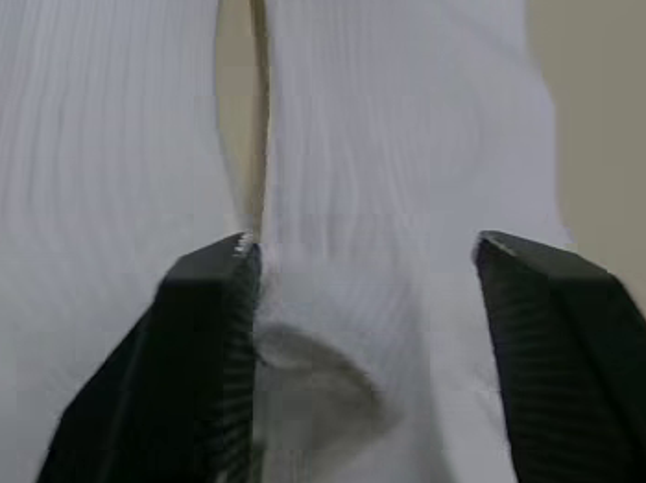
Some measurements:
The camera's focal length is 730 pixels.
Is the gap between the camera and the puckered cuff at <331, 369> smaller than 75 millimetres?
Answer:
No.
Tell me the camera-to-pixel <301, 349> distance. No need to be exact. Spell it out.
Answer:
One hundred three millimetres.
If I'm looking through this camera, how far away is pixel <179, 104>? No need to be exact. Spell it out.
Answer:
One hundred twenty-seven millimetres.
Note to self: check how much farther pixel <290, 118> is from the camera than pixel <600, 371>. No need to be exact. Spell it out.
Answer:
Seventy-two millimetres.
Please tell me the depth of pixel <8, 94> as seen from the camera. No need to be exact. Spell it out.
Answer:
One hundred thirteen millimetres.
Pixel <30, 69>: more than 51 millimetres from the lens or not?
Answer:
Yes.
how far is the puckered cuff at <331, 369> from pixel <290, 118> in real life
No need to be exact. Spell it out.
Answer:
Fifty-six millimetres.
